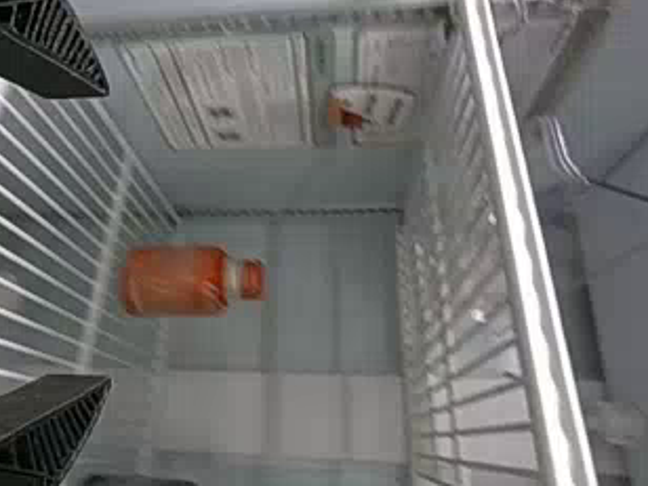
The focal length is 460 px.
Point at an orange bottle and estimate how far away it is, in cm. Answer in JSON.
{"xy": [181, 280], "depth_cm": 40.2}
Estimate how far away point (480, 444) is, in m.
0.43
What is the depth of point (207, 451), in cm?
48.1
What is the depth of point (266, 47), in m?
0.33
